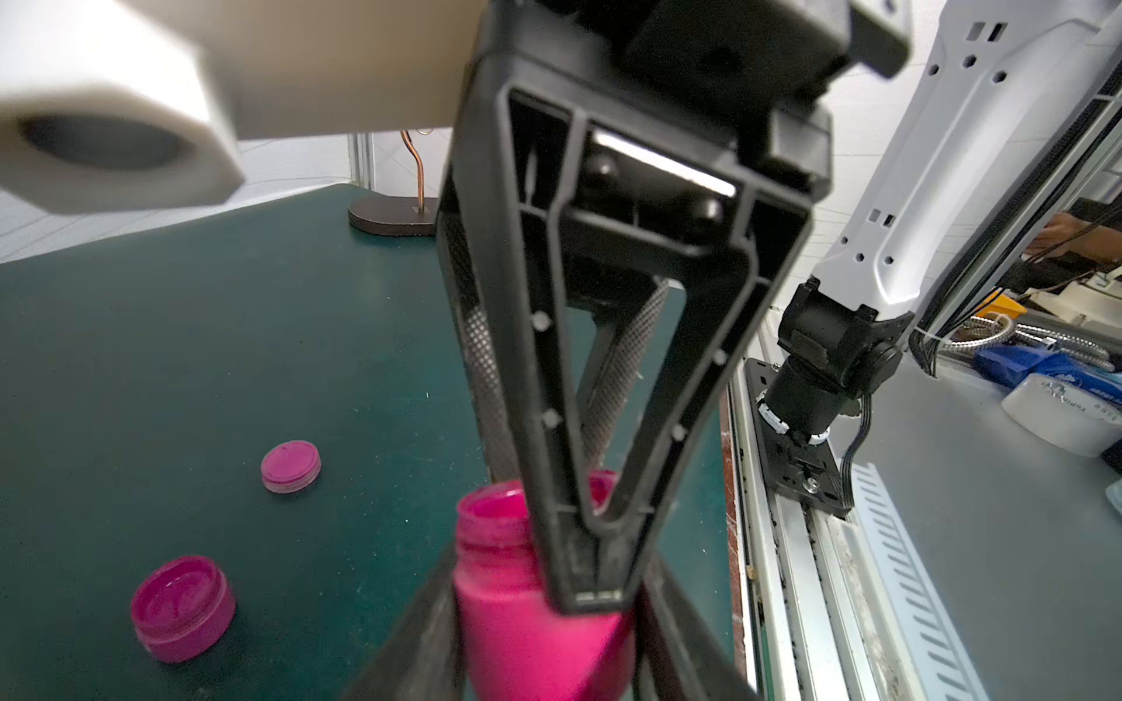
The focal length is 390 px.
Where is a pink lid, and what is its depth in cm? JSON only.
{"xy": [290, 465], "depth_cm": 26.2}
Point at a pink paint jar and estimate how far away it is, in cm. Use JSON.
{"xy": [535, 653], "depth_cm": 7.0}
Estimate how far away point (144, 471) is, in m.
0.251
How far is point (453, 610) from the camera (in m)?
0.073
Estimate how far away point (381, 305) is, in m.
0.447
